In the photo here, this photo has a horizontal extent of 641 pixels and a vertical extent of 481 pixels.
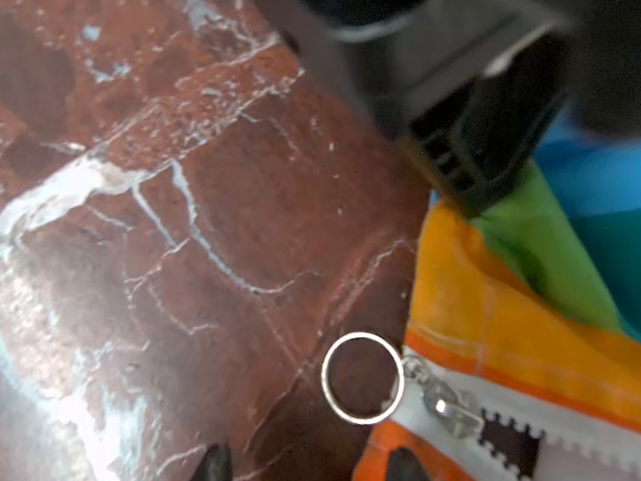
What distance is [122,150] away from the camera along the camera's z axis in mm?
121

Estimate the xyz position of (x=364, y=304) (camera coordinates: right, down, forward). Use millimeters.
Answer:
(11, 15, 127)

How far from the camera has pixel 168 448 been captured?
117mm

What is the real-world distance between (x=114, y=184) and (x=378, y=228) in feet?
0.233

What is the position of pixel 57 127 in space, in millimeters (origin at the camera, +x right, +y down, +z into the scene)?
(-69, -28, 119)

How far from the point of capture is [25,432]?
0.370ft

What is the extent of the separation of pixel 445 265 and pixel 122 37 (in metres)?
0.104

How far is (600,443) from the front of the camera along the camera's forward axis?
108 mm

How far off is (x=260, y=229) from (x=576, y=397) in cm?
8.2

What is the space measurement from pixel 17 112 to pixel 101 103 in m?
0.021

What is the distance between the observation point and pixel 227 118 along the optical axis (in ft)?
0.412

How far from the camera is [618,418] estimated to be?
10.7cm

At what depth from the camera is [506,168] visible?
0.112 m

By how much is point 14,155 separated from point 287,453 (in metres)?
0.100

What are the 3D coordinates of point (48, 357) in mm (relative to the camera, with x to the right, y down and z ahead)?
(-67, 26, 115)

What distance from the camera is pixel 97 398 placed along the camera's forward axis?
0.116 meters

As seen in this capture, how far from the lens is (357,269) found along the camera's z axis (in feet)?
0.417

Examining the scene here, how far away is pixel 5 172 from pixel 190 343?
6.3 cm
